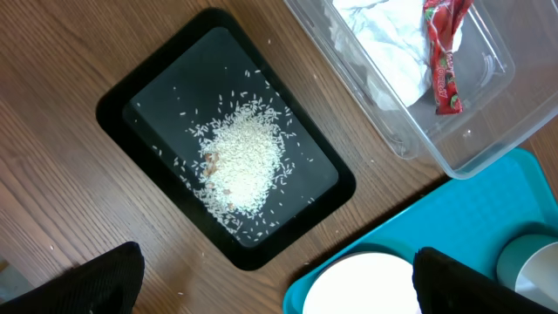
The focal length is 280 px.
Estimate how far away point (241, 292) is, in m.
0.41
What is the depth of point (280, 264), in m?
0.40
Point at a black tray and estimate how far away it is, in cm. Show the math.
Pixel: (194, 70)
Opposite edges: (153, 56), (304, 232)
Apparent span = √((304 − 153)² + (232 − 56)²) = 232 px
Real span ≈ 29.7 cm
Distance = focal length × real span ÷ apparent span = 280 × 29.7 ÷ 232 = 35.8 cm
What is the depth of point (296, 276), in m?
0.41
